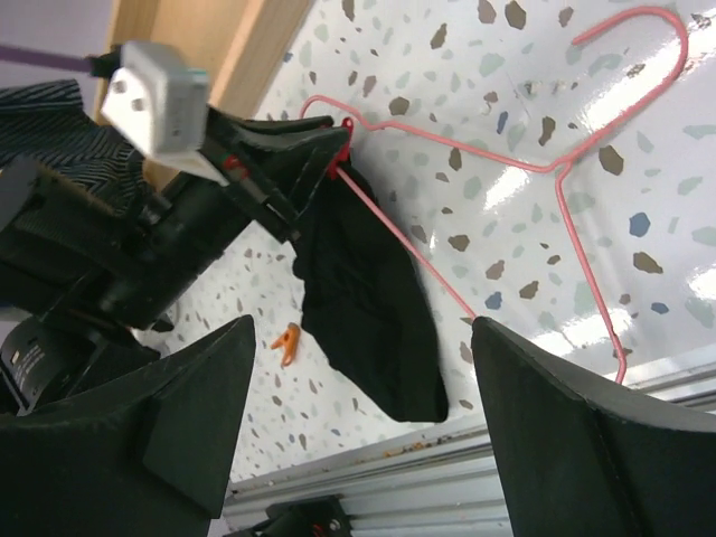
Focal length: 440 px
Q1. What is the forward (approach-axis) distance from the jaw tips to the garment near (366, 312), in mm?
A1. ~161 millimetres

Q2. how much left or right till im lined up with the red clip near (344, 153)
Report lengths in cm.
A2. Left 1.8 centimetres

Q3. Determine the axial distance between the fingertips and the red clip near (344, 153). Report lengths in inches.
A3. ~9.0 inches

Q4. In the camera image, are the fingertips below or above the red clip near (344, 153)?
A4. Below

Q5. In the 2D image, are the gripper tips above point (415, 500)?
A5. Yes

